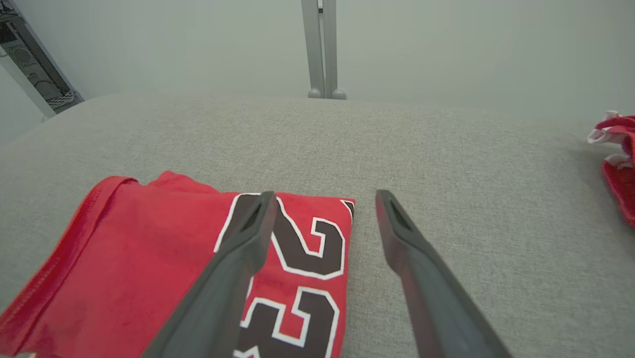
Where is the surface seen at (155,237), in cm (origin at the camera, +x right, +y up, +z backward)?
(-10.9, -3.9, -16.6)

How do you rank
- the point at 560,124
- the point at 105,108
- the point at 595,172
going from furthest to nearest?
1. the point at 105,108
2. the point at 560,124
3. the point at 595,172

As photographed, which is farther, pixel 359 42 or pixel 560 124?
pixel 359 42

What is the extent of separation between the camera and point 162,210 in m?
0.174

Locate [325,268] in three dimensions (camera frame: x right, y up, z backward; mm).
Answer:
(4, -54, -150)

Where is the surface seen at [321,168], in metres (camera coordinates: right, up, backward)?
(0.003, 0.011, -0.257)

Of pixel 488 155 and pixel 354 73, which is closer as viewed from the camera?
pixel 488 155

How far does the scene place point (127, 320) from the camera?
13.4 centimetres

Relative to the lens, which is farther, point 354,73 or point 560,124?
point 354,73

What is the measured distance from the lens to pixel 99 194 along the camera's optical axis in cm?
18.5

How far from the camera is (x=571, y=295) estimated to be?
0.157 metres

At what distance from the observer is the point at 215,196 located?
0.582 feet

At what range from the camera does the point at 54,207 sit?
0.251m

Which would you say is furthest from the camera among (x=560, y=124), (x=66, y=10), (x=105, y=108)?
(x=66, y=10)

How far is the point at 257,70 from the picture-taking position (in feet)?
2.320

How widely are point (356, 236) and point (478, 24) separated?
0.574 m

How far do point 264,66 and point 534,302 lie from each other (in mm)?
726

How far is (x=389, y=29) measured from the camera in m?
0.560

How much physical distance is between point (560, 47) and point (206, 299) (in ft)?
2.495

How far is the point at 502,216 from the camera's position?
20.3cm

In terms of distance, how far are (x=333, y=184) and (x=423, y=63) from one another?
50.8 cm

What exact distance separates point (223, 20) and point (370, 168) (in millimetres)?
626

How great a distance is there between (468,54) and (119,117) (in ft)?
2.303
